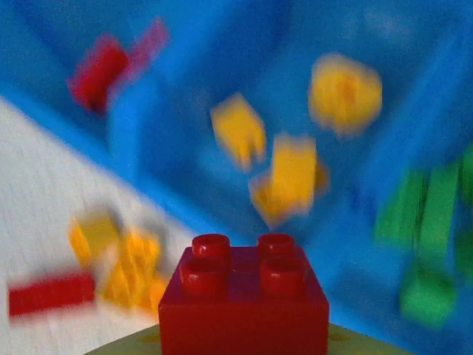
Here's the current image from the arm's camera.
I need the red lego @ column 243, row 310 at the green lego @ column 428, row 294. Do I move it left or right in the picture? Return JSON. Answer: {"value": "right"}
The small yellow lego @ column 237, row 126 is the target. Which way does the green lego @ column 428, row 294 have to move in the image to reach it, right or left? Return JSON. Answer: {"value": "left"}
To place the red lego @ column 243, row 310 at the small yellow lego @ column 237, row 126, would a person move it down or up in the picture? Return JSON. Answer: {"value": "up"}
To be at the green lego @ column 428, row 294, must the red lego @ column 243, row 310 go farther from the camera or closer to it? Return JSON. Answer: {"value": "farther"}
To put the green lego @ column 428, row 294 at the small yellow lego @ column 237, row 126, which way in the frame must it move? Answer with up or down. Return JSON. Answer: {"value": "up"}
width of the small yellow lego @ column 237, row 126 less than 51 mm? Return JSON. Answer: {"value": true}
